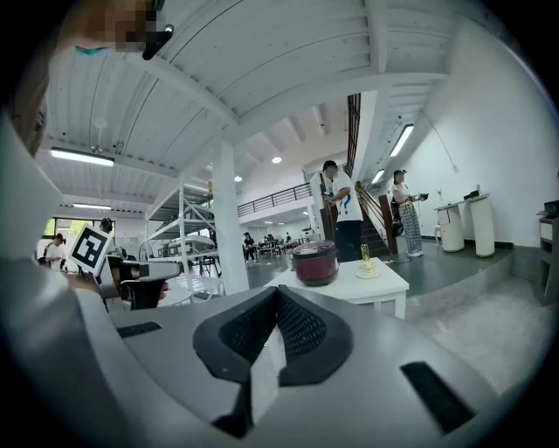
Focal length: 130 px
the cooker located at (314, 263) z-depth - 26.0 in
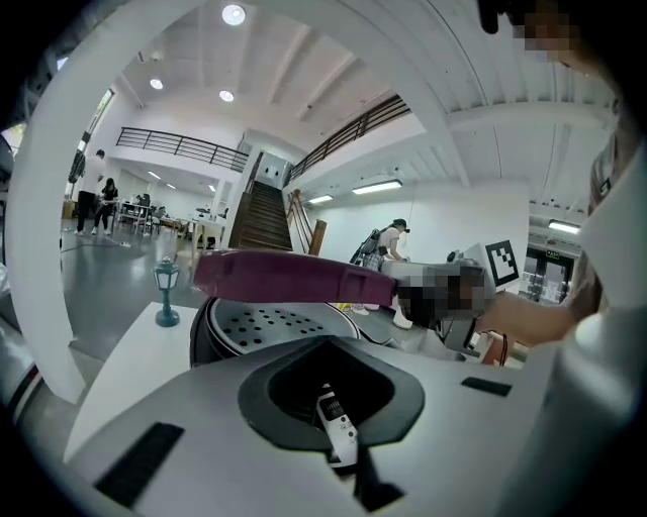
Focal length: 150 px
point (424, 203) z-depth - 95.4 in
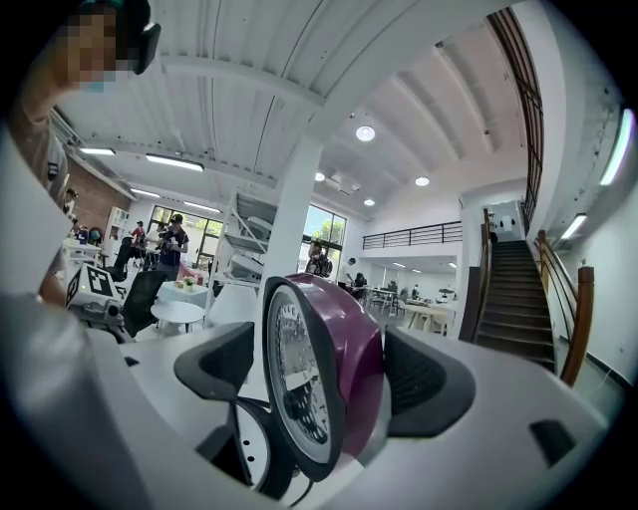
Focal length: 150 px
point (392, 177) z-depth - 249.4 in
